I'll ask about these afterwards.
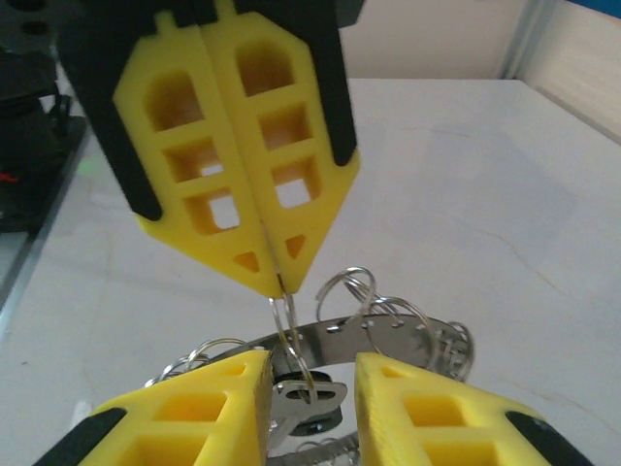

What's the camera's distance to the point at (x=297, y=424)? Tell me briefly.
It's roughly 12.6 cm from the lens.

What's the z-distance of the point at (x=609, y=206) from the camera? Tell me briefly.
Maybe 42.2 cm.

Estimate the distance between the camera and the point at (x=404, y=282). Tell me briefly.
Close to 31.4 cm.

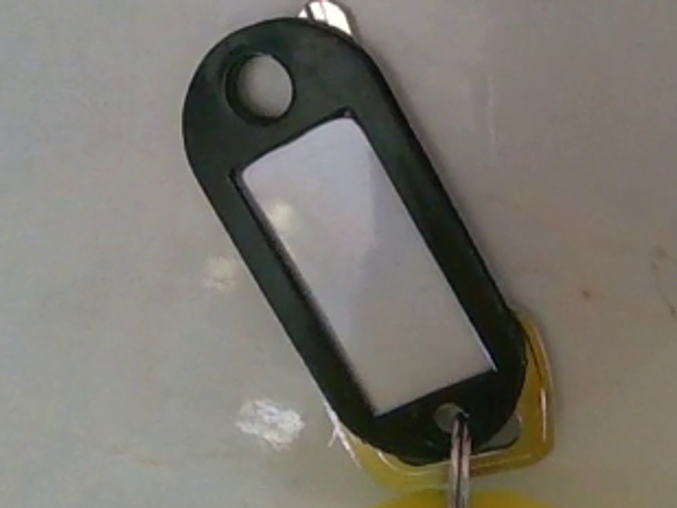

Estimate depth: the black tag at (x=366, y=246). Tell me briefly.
It's 9.1 cm away.

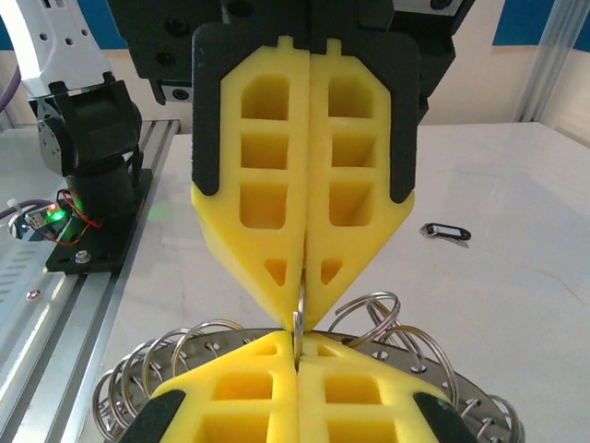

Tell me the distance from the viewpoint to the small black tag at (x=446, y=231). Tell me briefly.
I'd say 40.4 cm.

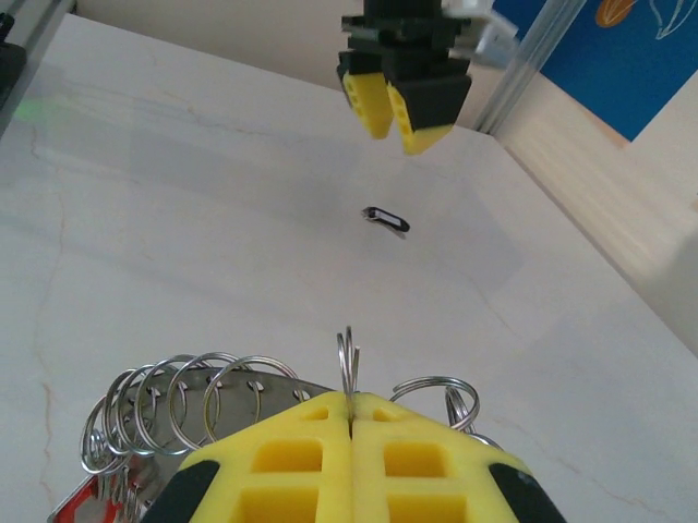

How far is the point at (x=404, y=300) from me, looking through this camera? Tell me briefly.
Roughly 37.2 cm.

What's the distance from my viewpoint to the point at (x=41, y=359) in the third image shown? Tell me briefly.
27.0 cm or so.

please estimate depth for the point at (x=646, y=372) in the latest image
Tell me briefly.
43.8 cm or so.

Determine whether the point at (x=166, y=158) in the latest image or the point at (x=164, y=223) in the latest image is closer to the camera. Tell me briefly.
the point at (x=164, y=223) in the latest image

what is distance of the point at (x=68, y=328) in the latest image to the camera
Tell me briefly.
Close to 24.0 cm.

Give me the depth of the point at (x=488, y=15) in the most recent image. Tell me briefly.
Depth: 32.2 cm.

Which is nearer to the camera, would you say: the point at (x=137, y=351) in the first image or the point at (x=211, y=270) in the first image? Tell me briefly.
That's the point at (x=137, y=351) in the first image.

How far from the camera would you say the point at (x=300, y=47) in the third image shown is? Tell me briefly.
Maybe 8.1 cm.

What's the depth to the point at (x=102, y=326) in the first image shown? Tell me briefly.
That's 26.3 cm.

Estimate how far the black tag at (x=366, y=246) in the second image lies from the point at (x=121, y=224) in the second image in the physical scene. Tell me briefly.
It comes to 2.8 cm.

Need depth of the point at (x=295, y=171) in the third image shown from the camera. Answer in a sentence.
The camera is 7.9 cm from the point at (x=295, y=171) in the third image shown.

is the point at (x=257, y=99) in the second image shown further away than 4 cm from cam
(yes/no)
yes

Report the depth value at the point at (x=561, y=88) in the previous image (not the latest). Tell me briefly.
Maybe 70.1 cm.

